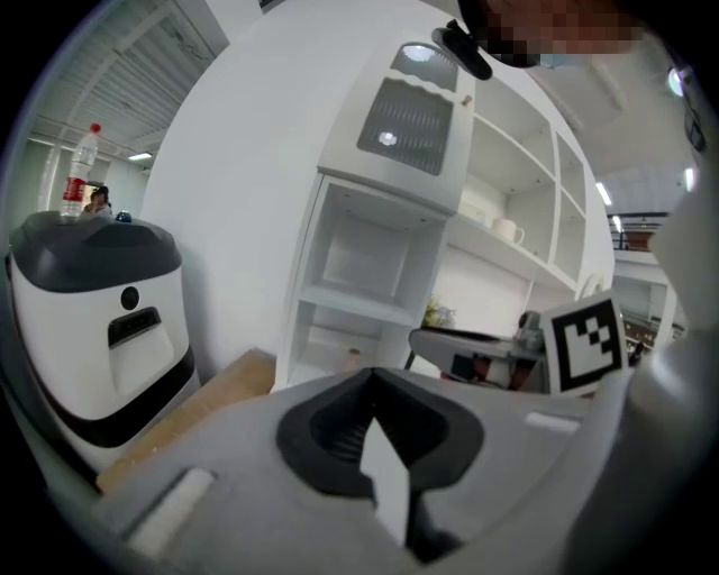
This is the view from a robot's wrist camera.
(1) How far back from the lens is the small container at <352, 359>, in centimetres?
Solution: It's roughly 42.2 centimetres from the lens.
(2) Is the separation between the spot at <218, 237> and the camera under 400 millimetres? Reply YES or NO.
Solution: NO
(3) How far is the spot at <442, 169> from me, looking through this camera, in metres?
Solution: Roughly 0.296 metres.
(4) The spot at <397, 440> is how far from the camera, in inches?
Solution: Estimated at 3.0 inches.
